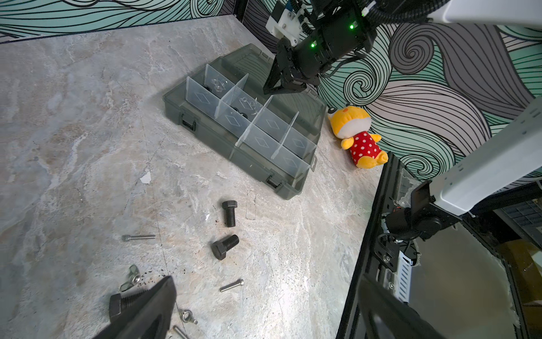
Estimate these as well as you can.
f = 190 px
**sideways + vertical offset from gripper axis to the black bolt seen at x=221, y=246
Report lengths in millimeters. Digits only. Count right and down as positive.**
(-69, 132)

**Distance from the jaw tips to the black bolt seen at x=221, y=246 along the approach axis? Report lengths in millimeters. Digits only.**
145

